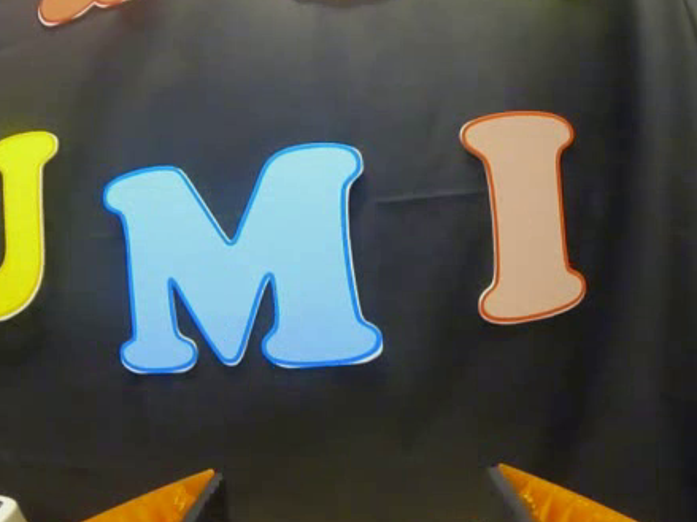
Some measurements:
Q: Camera-to-surface at (629, 479) range (metres)? Answer in a sentence.
A: It's about 0.60m away.
Q: Work out how far the surface at (386, 295) is from the camera's viewpoint. Give it in metres. Tell me briefly.
A: Estimated at 0.60m.
Q: What's the depth of the surface at (400, 67) in this frame (metres)? Answer in a sentence.
A: Its depth is about 0.61m.
Q: How far off is the surface at (361, 176) from the surface at (629, 479) (metres)? Tell me briefly.
A: About 0.63m apart.
Q: the depth at the surface at (302, 94) (metres)? Tell me briefly.
A: Roughly 0.61m from the viewpoint.
Q: In this image, is the surface at (361, 176) over 0.4m away from the camera? (Y/N)
A: Y
Q: Check: the surface at (365, 23) nearer than 0.3m to camera? (Y/N)
A: N
Q: Can you tell how far the surface at (380, 170) is from the camera (metres)? Tell me briefly.
A: 0.60m or so.
